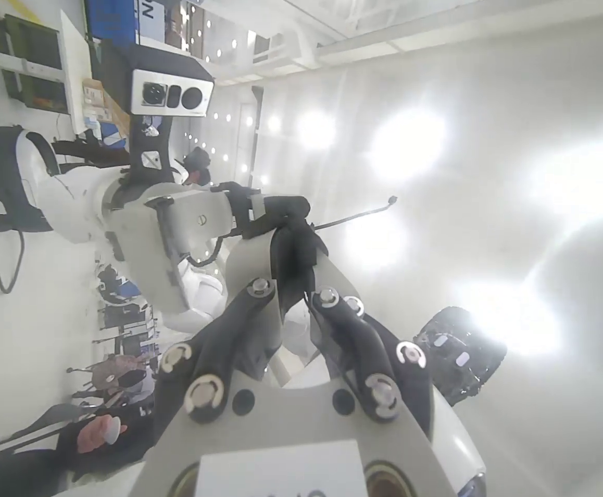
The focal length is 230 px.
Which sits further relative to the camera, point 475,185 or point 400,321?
point 400,321

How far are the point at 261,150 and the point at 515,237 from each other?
18.286 feet

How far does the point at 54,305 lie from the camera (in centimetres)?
244.4

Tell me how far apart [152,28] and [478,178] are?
6.27 metres

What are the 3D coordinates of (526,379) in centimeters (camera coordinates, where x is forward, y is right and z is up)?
(360.9, 335.5, -194.3)

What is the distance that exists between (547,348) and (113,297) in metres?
6.89

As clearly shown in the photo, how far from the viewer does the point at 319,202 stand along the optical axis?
5296 mm

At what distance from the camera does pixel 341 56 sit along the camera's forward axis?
4.54 m

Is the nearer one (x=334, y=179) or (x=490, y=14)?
(x=490, y=14)

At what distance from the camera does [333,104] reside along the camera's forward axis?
15.915 feet

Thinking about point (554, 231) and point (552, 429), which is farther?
point (552, 429)

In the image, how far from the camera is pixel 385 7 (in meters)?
3.94

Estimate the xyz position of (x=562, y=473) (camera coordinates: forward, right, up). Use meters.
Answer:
(3.509, 3.707, -3.190)

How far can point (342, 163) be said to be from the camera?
15.930 ft

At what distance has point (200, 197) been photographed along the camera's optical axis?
0.17m

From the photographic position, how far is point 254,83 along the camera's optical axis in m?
5.77

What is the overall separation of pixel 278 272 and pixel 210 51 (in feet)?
23.16
